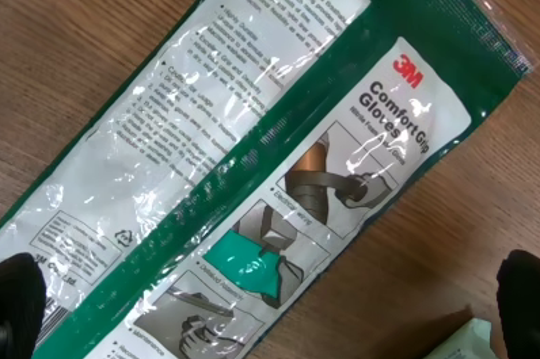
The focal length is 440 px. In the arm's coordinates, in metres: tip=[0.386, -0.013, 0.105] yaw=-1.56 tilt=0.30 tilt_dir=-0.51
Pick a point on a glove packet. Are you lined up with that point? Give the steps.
Glove packet: pixel (246, 136)
Where the gripper would land: (239, 154)
Error right in the image ≈ 0.003 m
Error up in the image ≈ 0.008 m
Image right, in the arm's axes = (cos(yaw), sin(yaw)) = (cos(-1.56), sin(-1.56)) = (0.011, -1.000)
Image up, in the arm's axes = (-sin(yaw), cos(yaw)) = (1.000, 0.011)
Move = error right × image right + error up × image up = 0.003 × (0.011, -1.000) + 0.008 × (1.000, 0.011) = (0.008, -0.003) m
Goal = tip + move = (0.386, -0.013) + (0.008, -0.003) = (0.394, -0.016) m
Distance to move = √(0.008² + (-0.003)²) = 0.009 m
Lined up (within 0.02 m)? 0.009 < 0.02, so yes
